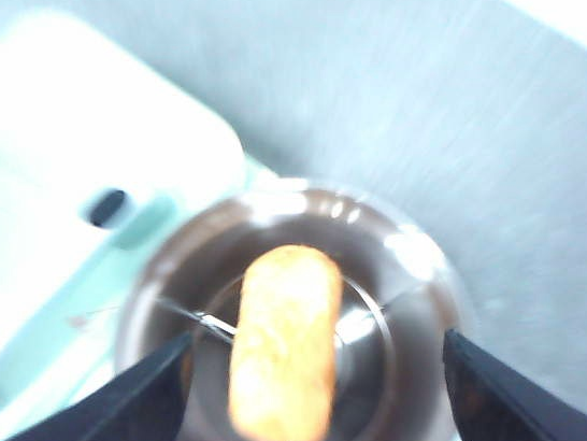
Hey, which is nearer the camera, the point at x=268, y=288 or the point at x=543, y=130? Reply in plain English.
Looking at the point at x=268, y=288 and the point at x=543, y=130, the camera sits closer to the point at x=268, y=288.
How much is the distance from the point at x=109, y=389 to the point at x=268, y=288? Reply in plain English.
The direct distance between the point at x=109, y=389 and the point at x=268, y=288 works out to 127 millimetres.
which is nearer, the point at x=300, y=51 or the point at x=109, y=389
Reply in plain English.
Of the point at x=300, y=51 and the point at x=109, y=389, the camera is closer to the point at x=109, y=389.
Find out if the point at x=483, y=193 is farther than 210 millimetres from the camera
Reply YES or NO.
YES.
